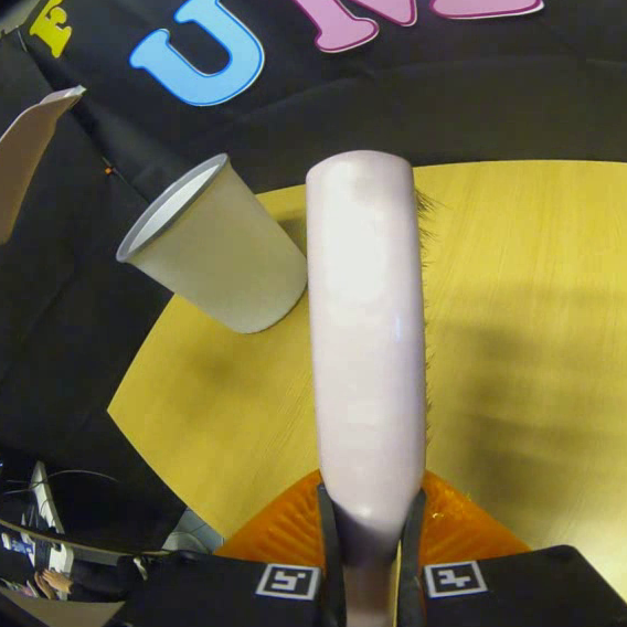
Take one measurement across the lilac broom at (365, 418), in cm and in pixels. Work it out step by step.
True size: about 3.4 cm
Opposite edges: (316, 421), (425, 416)
Apparent size = sqrt((425 - 316)^2 + (421 - 416)^2) = 109 px
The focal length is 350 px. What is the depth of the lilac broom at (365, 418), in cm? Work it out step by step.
Depth = focal length * true size / apparent size = 350 * 3.4 / 109 = 10.9 cm
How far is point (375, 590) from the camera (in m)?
0.103
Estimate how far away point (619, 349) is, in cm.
28.1
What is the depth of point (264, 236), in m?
0.478
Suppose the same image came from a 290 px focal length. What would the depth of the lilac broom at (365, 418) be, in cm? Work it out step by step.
Depth = focal length * true size / apparent size = 290 * 3.4 / 109 = 9.0 cm
